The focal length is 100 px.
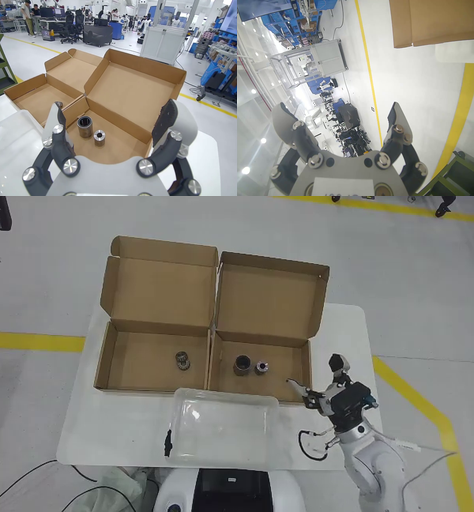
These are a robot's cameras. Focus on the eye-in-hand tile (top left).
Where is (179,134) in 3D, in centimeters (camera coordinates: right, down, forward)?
(4.6, 2.8, 7.7)

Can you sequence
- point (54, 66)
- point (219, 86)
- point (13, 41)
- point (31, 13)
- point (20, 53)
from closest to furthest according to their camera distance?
1. point (54, 66)
2. point (219, 86)
3. point (20, 53)
4. point (13, 41)
5. point (31, 13)

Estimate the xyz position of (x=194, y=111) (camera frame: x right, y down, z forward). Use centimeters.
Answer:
(110.3, 20.1, 147.0)

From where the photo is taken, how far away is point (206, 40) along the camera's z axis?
3.865 metres

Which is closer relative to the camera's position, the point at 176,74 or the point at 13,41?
the point at 176,74

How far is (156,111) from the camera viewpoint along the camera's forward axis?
36.2cm

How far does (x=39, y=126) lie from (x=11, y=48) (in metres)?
4.051

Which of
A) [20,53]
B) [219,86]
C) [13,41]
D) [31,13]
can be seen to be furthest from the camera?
[31,13]

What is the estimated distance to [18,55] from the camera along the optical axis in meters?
2.248

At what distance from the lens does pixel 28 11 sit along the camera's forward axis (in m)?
3.413

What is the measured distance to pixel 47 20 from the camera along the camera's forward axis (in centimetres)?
333.1

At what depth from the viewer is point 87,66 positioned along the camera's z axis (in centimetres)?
59.2

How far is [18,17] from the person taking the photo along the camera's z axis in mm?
3774

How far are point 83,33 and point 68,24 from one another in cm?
57.1

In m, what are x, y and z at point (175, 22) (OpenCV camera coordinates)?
(1.813, -2.393, 3.118)

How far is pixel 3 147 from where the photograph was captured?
293mm

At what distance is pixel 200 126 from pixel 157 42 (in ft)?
7.114

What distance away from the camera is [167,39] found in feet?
7.874

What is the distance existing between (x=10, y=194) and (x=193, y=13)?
3173 mm

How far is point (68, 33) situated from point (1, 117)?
13.786ft

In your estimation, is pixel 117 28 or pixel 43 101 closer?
pixel 43 101

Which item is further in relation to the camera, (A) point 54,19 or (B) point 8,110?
(A) point 54,19

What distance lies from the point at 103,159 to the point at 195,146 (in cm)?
36.0
